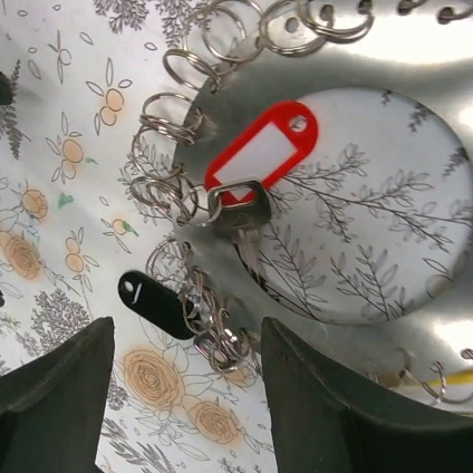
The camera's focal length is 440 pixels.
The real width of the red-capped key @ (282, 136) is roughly 0.022 m.
